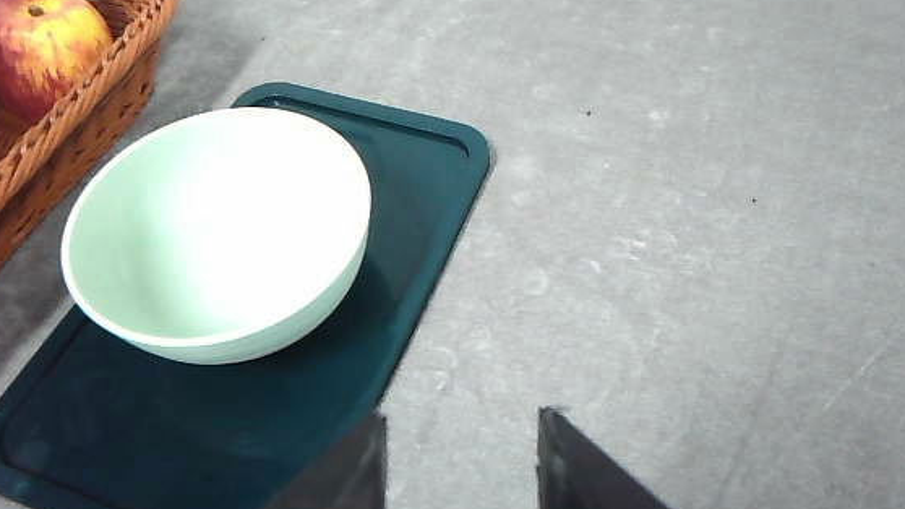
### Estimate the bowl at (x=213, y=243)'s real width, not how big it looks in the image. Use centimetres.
~12.5 centimeters

